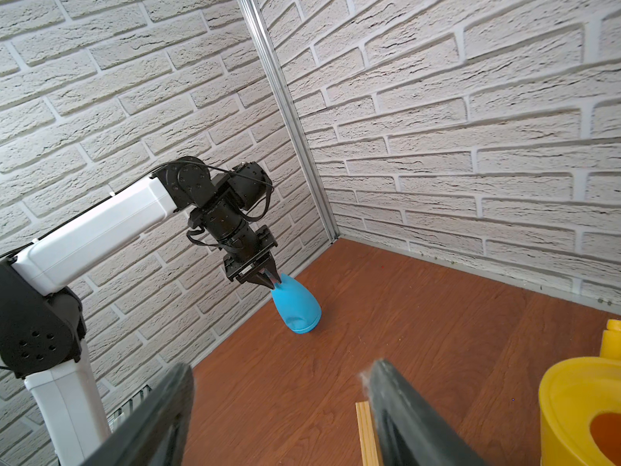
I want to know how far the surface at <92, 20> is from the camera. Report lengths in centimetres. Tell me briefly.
Somewhere near 49.3 cm.
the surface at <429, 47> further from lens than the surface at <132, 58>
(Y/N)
N
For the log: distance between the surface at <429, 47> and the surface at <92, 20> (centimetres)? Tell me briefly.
Just about 66.7 cm.
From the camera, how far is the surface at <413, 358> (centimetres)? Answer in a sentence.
Its depth is about 50.6 cm.
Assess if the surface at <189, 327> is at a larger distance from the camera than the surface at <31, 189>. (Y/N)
Y
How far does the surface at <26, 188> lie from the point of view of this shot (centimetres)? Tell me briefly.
Estimated at 47.4 cm.
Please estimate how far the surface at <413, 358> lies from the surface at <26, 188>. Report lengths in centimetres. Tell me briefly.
Around 82.5 cm, point to point.
